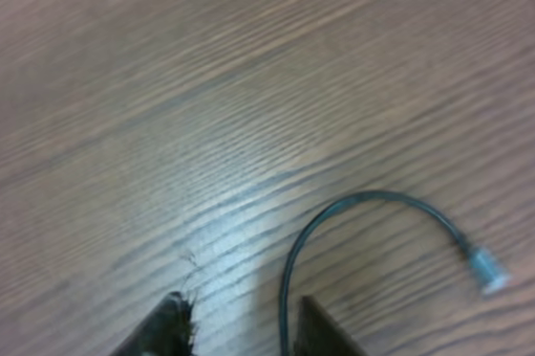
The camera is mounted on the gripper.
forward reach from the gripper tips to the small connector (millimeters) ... 100
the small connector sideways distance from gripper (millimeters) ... right by 151
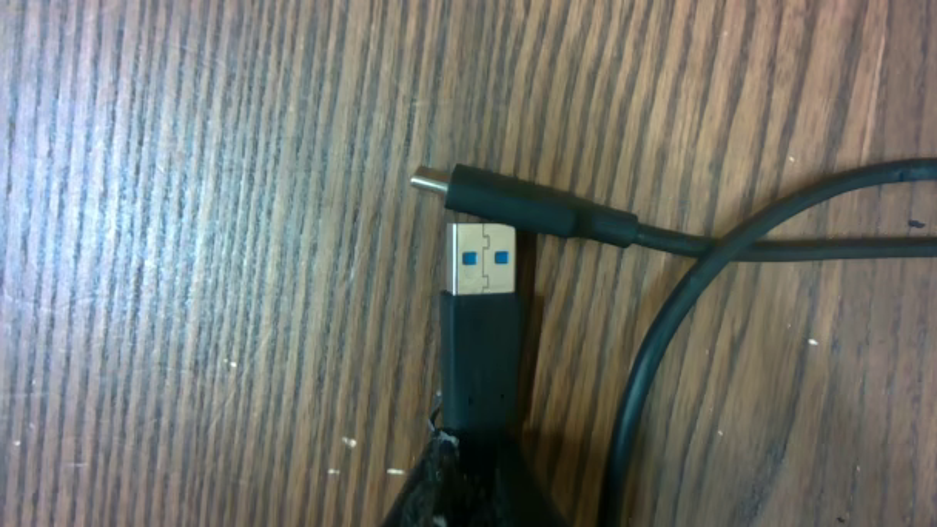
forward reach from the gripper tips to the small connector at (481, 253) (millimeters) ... 13
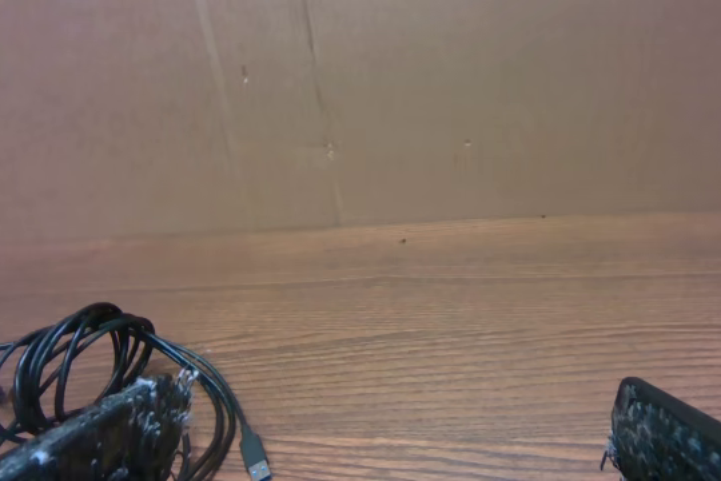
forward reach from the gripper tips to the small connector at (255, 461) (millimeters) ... 131
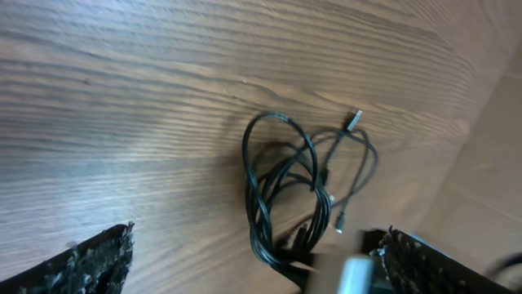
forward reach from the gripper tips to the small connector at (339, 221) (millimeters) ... 293
